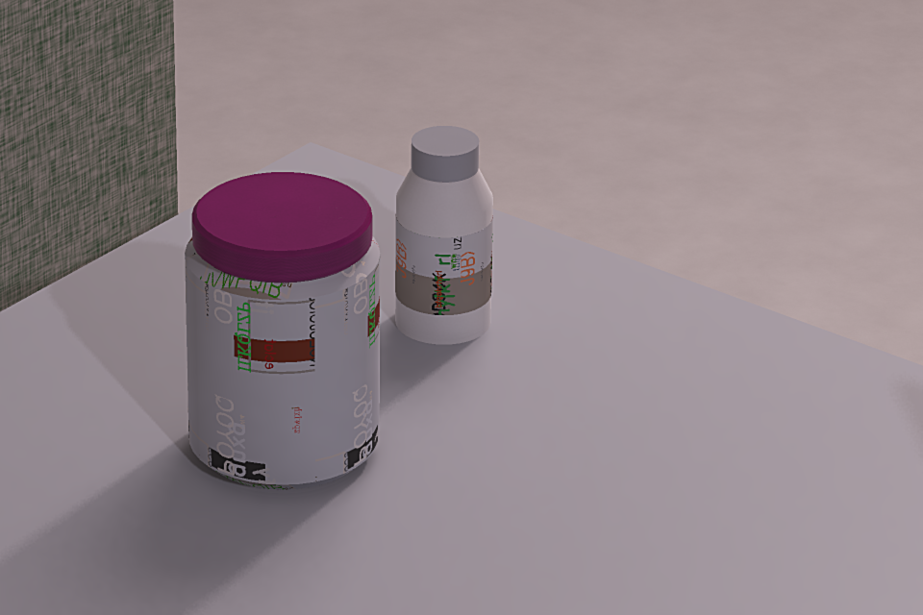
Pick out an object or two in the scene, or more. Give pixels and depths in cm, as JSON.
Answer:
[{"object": "bottle", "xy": [443, 240], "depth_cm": 183.4}]

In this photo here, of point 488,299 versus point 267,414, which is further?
point 488,299

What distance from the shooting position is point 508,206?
363.9 cm

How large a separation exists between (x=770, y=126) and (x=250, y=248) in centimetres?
212.5

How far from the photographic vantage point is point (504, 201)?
11.964 feet

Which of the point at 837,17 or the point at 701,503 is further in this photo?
the point at 837,17

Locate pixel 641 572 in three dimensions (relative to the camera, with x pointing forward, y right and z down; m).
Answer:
(1.696, 0.074, 0.108)

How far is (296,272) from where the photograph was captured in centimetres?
169.6

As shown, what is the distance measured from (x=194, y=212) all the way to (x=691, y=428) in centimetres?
24.1

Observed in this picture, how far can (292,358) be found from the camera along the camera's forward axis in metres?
1.712

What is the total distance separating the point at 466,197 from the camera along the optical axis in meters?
1.831

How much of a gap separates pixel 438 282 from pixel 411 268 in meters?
0.014

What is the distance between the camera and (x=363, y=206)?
1729 mm

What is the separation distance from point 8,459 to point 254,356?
0.129 meters

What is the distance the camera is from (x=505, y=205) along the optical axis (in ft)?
11.943

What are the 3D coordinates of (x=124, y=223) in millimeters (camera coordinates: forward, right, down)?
(2099, -170, -42)

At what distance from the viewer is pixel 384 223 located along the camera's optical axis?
77.21 inches

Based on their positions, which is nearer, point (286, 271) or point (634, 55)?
point (286, 271)
